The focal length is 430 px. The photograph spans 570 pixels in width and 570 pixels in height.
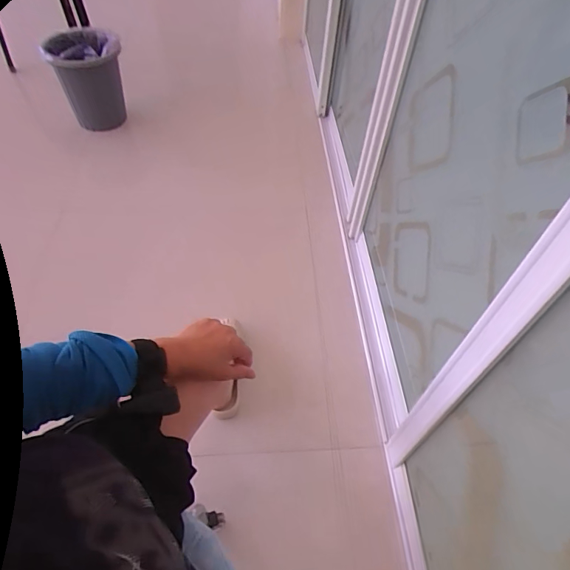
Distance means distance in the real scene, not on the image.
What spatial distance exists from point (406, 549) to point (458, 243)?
1.916 feet

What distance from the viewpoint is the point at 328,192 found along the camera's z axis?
177.9 cm

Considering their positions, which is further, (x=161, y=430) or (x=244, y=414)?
(x=244, y=414)

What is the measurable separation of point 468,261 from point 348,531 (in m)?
0.573

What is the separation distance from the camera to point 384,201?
113.5cm

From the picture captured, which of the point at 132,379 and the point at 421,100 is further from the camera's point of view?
the point at 421,100

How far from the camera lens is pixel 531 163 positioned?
547 millimetres

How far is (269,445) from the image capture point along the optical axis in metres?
0.964

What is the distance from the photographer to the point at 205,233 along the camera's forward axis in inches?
77.30

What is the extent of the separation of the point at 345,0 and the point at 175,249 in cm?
126.4

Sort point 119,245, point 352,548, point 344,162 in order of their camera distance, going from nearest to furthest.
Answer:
point 352,548 < point 344,162 < point 119,245

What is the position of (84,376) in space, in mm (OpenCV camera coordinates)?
(-220, 101, 473)

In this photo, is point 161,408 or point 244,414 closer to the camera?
point 161,408

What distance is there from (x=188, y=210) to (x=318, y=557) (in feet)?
5.069

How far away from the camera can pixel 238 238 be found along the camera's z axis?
1.846 metres

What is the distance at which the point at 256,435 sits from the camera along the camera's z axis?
97.7cm

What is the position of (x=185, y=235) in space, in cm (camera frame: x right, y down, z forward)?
(-47.2, -23.3, 204.4)

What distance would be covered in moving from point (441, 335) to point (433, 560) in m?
0.376

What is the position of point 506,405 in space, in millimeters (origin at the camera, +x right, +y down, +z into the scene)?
(280, 152, 543)

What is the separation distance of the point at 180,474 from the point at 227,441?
0.410m

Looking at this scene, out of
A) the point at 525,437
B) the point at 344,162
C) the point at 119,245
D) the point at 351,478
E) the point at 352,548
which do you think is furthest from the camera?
the point at 119,245

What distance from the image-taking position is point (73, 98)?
1547 millimetres

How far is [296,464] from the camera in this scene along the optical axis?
0.939m
